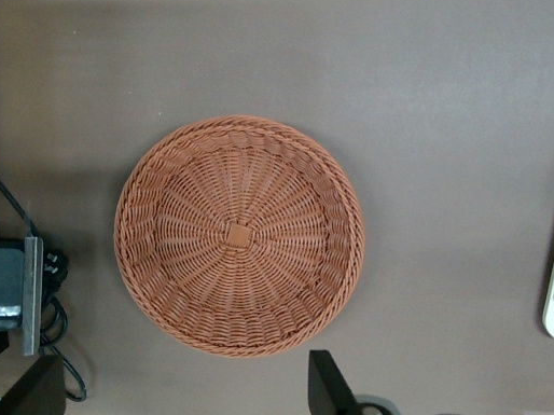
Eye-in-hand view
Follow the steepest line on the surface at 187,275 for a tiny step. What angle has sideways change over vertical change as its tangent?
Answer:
Approximately 87°.
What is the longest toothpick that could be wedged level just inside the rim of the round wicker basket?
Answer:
Approximately 27.4 centimetres.
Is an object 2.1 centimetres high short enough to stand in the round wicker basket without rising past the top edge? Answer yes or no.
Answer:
Yes.
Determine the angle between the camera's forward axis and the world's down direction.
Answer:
Approximately 12°.
